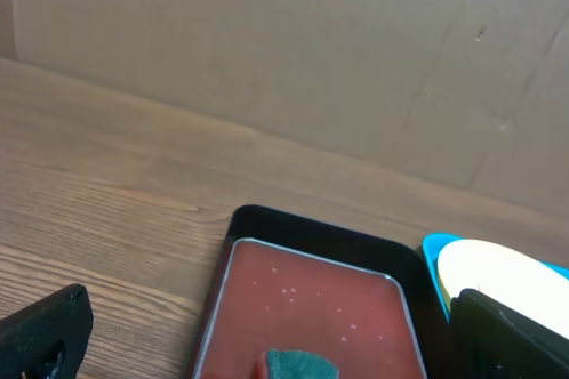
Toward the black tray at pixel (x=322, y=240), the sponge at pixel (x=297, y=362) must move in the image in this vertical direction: up.
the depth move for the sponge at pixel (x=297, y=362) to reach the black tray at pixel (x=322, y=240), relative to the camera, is farther
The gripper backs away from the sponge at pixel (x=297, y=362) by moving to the left.
